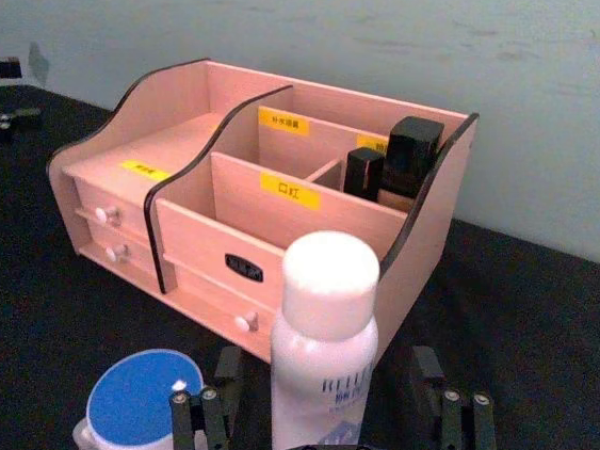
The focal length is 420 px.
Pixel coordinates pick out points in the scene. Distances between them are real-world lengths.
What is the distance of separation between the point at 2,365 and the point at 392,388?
0.850 ft

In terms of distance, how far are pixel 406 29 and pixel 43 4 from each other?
1.985 feet

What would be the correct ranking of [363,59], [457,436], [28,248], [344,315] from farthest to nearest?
[363,59] > [28,248] > [344,315] > [457,436]

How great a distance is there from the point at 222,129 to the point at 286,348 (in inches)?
8.33

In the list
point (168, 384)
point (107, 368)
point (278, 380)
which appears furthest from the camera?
point (107, 368)

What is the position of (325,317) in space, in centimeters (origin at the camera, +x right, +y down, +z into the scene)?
(0.9, 3.2, 14.4)

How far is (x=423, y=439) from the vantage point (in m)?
0.24

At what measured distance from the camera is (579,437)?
0.25 meters

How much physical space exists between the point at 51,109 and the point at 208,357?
604 mm

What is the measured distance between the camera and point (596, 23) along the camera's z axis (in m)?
0.32

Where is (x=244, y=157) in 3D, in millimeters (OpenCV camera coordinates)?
(-47, -57, 358)

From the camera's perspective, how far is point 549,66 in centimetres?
35.2

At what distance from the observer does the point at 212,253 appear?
27.7 cm

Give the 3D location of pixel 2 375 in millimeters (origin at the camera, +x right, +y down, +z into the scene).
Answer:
(-193, 98, 272)

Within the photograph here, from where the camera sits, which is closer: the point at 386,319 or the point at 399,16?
the point at 386,319

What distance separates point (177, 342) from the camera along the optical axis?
0.30 m

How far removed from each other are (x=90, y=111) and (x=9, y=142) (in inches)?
15.01

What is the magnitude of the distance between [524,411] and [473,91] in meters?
0.28

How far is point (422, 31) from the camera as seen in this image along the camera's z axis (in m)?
0.39

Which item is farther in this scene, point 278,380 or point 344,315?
point 278,380

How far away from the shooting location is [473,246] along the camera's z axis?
1.332 feet

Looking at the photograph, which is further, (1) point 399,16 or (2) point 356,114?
(1) point 399,16

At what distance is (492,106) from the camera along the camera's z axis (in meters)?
0.39
